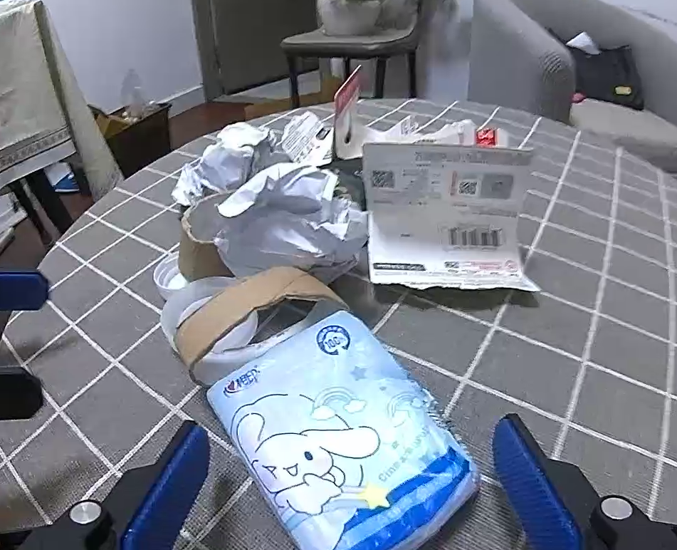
I need the actual distance from the spot at [29, 365] to the spot at [22, 402], not the on-screen one. (in m) Just the number.
0.077
Tell me the distance from the camera to the spot at [411, 448]. (in m) Just the number.
0.114
I'd like the distance from the camera to the spot at [169, 54]. (in m) Just the number.
1.996
